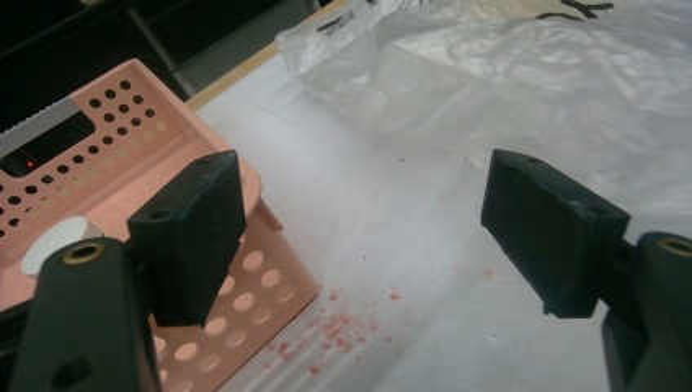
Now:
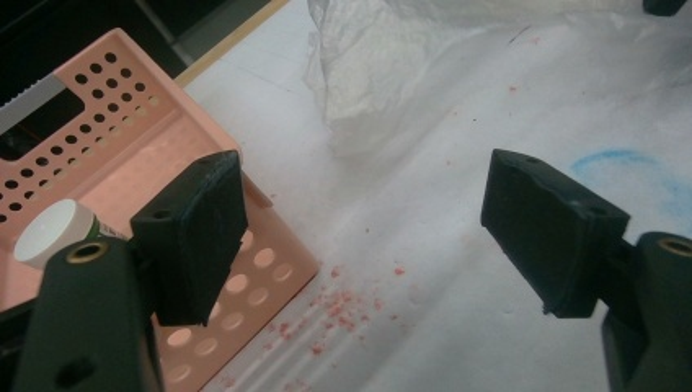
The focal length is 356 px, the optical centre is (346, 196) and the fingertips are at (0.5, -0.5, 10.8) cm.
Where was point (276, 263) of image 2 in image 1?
[281, 284]
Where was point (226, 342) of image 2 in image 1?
[227, 359]
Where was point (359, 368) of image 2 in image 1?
[356, 387]
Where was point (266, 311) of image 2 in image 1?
[268, 330]
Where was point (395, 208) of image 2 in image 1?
[392, 237]
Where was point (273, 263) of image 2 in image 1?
[278, 284]
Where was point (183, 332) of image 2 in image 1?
[189, 346]
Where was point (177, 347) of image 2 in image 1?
[182, 361]
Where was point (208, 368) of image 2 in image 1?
[208, 384]
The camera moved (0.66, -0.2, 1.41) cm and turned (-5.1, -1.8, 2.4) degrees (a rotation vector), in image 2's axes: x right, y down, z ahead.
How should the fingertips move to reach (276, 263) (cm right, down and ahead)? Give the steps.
Same point in image 1: (281, 284)
Lens distortion: small
Corrected for the turn = (281, 284) rotated by (5.1, 1.8, -2.4) degrees = (297, 253)
Shift in x = 297 − 276 = 21 px
Pixels from centre = 297 − 346 = -49 px
Depth = (focal length × move right − pixels from centre × move ahead) ÷ shift = (356 × 0.66 − (-49) × 1.41) ÷ 21 = (234.96 − (-69.09)) ÷ 21 = 304.05 ÷ 21 = 14.5 cm
Right of the camera = (x − centre x) × depth ÷ focal length = (276 − 346) × 14.5 ÷ 356 = -2.9 cm
Down from the camera = (y − centre y) × depth ÷ focal length = (263 − 196) × 14.5 ÷ 356 = 2.7 cm
Offset = (right, down, depth) − fingertips = (-2.9, 2.7, 14.5) − (0.5, -0.5, 10.8) = (-3.4, 3.2, 3.7) cm
Between the fingers? no
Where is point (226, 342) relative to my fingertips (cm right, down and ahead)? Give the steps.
Same point in image 1: (227, 359)
Lens distortion: small
Corrected for the turn = (227, 359) rotated by (5.1, 1.8, -2.4) degrees = (249, 325)
Shift in x = 249 − 226 = 23 px
Pixels from centre = 249 − 346 = -97 px
Depth = (focal length × move right − pixels from centre × move ahead) ÷ shift = (356 × 0.66 − (-97) × 1.41) ÷ 23 = (234.96 − (-136.77)) ÷ 23 = 371.73 ÷ 23 = 16.2 cm
Right of the camera = (x − centre x) × depth ÷ focal length = (226 − 346) × 16.2 ÷ 356 = -5.5 cm
Down from the camera = (y − centre y) × depth ÷ focal length = (342 − 196) × 16.2 ÷ 356 = 6.6 cm
Offset = (right, down, depth) − fingertips = (-5.5, 6.6, 16.2) − (0.5, -0.5, 10.8) = (-6.0, 7.1, 5.4) cm
Between the fingers? no
